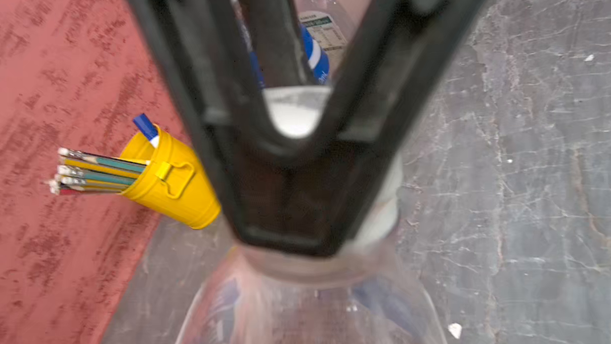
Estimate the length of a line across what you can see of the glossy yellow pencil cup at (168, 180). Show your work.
True span ≈ 14.7 cm
Edge pixels: (123, 149), (218, 214)
Span in the image = √((218 − 123)² + (214 − 149)²) = 115 px
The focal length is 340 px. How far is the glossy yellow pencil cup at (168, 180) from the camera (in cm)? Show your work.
Depth = focal length × true span ÷ span in the image = 340 × 14.7 ÷ 115 = 43.5 cm
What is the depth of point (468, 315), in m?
0.239
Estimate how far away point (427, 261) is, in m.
0.272
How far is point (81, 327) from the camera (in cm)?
52.0
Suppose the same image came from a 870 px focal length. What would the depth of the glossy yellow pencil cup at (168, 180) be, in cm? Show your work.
Depth = focal length × true span ÷ span in the image = 870 × 14.7 ÷ 115 = 111.2 cm
